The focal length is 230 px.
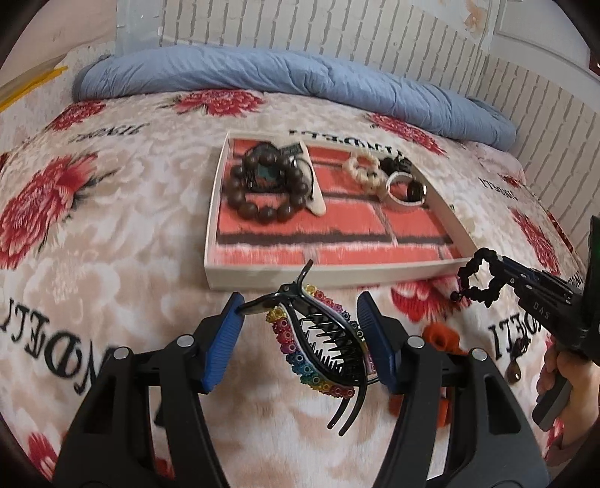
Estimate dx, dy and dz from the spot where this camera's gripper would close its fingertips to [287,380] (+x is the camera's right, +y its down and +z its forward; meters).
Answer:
(-0.009, 0.070, 0.018)

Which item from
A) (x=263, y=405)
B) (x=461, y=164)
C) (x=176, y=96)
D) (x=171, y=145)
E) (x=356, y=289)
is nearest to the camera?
(x=263, y=405)

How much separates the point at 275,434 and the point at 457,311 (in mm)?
232

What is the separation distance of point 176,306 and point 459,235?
364 millimetres

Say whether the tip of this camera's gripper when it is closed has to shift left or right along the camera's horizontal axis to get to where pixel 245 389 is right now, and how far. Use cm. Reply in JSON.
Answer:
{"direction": "left", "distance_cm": 3.9}

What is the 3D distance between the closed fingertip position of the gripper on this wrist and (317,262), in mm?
95

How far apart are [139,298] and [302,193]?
20.0 cm

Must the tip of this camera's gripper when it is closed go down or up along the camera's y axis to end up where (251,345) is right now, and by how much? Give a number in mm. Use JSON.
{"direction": "down", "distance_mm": 47}

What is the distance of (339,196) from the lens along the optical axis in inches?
11.94

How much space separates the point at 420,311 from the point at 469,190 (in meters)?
0.419

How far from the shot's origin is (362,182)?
1.023 feet

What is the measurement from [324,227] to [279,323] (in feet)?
0.552

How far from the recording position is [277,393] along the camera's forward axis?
0.459ft

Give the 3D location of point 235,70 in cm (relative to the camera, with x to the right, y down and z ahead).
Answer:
(-20.2, -53.0, 56.8)

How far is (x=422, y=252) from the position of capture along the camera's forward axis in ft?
0.880

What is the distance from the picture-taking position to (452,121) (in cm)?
70.7

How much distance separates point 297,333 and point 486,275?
1.125ft

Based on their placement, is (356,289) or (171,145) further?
(171,145)

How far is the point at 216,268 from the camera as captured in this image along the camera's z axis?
156 millimetres

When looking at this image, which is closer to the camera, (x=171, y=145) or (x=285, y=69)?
(x=171, y=145)

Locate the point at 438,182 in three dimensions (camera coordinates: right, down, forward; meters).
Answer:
(0.302, -0.123, 0.431)

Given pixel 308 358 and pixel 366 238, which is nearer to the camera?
pixel 308 358

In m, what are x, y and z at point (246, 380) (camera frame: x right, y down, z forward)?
(-0.038, 0.102, 0.142)

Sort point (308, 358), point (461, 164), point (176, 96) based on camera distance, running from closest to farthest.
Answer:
point (308, 358), point (176, 96), point (461, 164)

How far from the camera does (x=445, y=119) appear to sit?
2.321 ft

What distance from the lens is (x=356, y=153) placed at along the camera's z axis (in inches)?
12.96

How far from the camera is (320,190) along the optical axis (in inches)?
11.06
